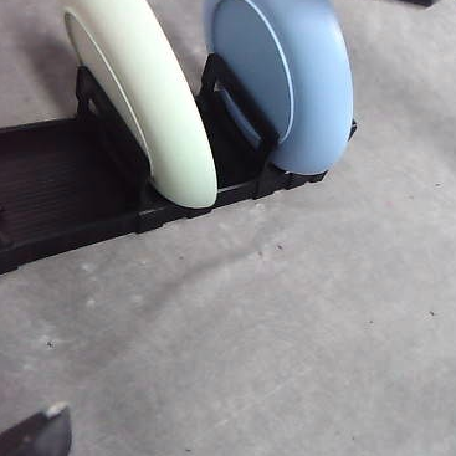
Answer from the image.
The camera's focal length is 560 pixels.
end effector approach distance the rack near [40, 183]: 34.3 cm.
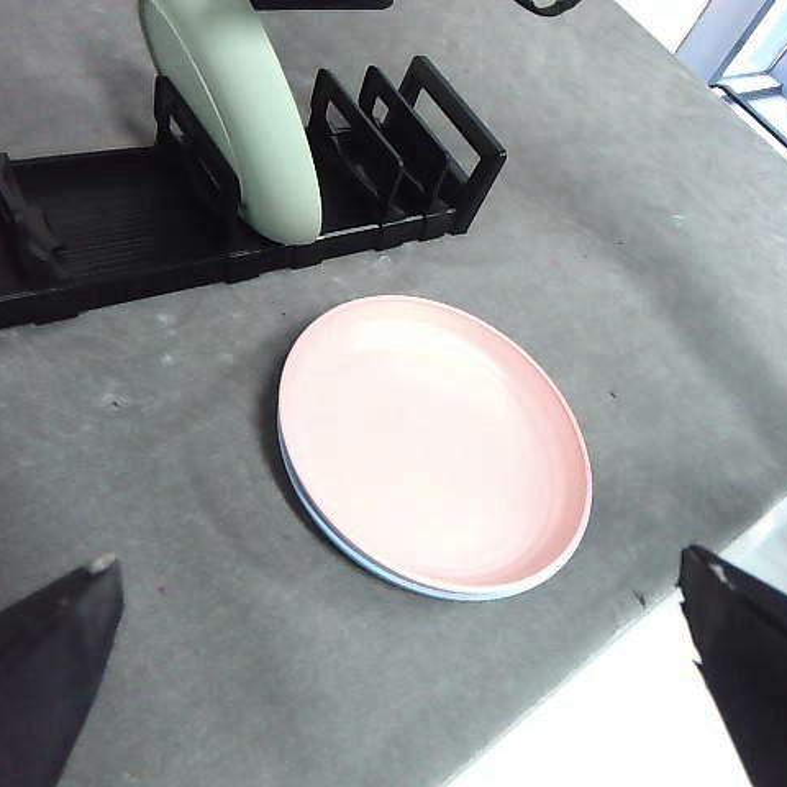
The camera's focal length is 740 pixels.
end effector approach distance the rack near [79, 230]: 36.8 cm.
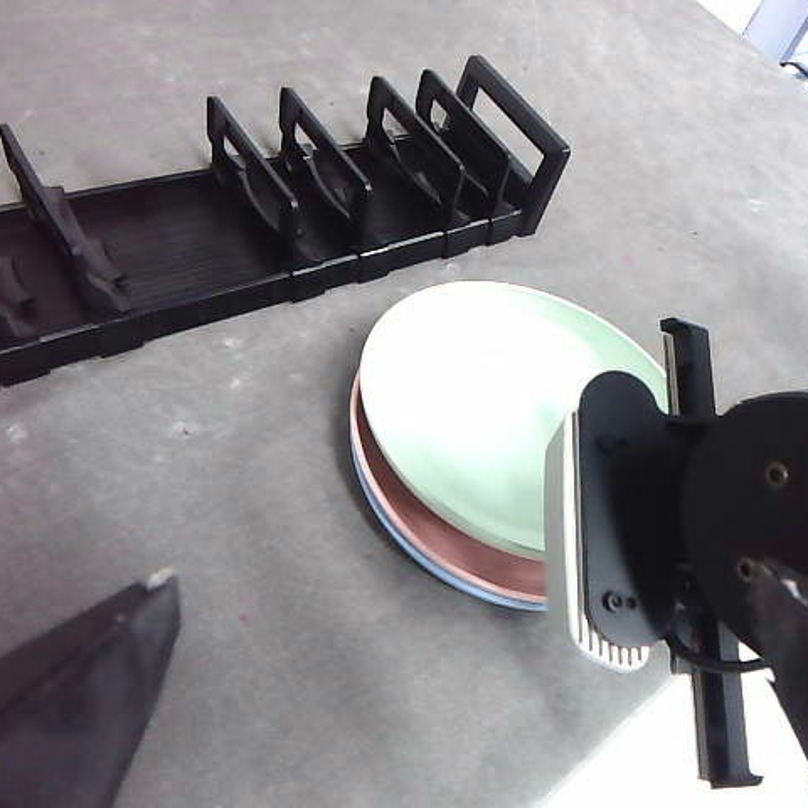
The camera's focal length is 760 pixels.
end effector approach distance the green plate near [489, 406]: 31.6 cm.
